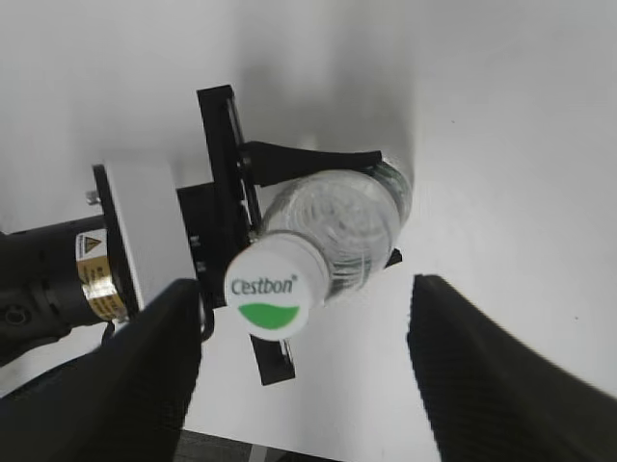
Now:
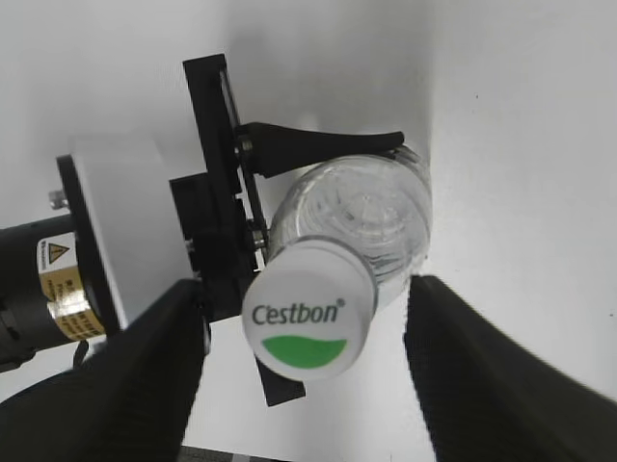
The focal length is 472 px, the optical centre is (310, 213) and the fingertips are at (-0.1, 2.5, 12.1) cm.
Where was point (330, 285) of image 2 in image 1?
[286, 264]
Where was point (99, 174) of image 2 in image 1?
[124, 181]
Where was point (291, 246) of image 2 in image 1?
[264, 237]
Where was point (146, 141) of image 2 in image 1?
[158, 155]
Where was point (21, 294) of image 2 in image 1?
[62, 276]
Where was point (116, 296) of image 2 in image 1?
[136, 283]
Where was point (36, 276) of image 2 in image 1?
[74, 263]
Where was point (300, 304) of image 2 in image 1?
[265, 279]
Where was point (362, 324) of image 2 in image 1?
[313, 296]
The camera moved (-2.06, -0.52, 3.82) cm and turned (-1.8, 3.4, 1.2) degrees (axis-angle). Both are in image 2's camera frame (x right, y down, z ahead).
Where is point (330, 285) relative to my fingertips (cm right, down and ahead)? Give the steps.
In image 1: (286, 264)
Lens distortion: small
Without the rotation = (286, 264) rotated by (1.8, -3.4, -1.2) degrees = (259, 250)
Parallax in x = 259 - 330 = -71 px
Pixels from centre = 259 - 310 = -51 px
Depth = (focal length * move right - pixels from centre * move ahead) / parallax = (472 * (-2.06) - (-51) * 3.82) / (-71) = (-972.32 - (-194.82)) / (-71) = -777.5 / (-71) = 11.0 cm
Right of the camera = (x - centre x) * depth / focal length = (330 - 310) * 11.0 / 472 = 0.5 cm
Down from the camera = (y - centre y) * depth / focal length = (285 - 213) * 11.0 / 472 = 1.7 cm
From the fingertips = (right, down, depth) - fingertips = (0.5, 1.7, 11.0) - (-0.1, 2.5, 12.1) = (0.6, -0.8, -1.1) cm
Between the fingers? maybe
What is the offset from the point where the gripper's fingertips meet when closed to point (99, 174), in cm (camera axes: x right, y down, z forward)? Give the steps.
In image 1: (124, 181)
Lens distortion: small
Without the rotation = (124, 181) rotated by (1.8, -3.4, -1.2) degrees = (89, 169)
Parallax in x = 89 - 99 = -10 px
Pixels from centre = 89 - 310 = -221 px
Depth = (focal length * move right - pixels from centre * move ahead) / parallax = (472 * (-2.06) - (-221) * 3.82) / (-10) = (-972.32 - (-844.22)) / (-10) = -128.1 / (-10) = 12.8 cm
Right of the camera = (x - centre x) * depth / focal length = (99 - 310) * 12.8 / 472 = -5.7 cm
Down from the camera = (y - centre y) * depth / focal length = (174 - 213) * 12.8 / 472 = -1.1 cm
From the fingertips = (right, down, depth) - fingertips = (-5.7, -1.1, 12.8) - (-0.1, 2.5, 12.1) = (-5.6, -3.6, 0.7) cm
Between the fingers? no
